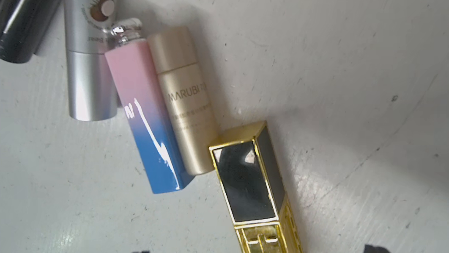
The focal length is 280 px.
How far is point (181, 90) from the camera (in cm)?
13.2
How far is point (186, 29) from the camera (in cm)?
13.4
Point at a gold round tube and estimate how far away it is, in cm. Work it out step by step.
Location: (189, 101)
Edge pixels: (165, 106), (208, 93)
Span in pixels = sqrt((208 - 165)**2 + (106 - 93)**2) = 45 px
True span ~ 2.1 cm
Distance = focal length * true span / span in pixels = 280 * 2.1 / 45 = 13.1 cm
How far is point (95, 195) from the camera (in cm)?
18.1
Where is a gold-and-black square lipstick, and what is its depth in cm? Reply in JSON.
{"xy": [255, 193], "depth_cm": 12.8}
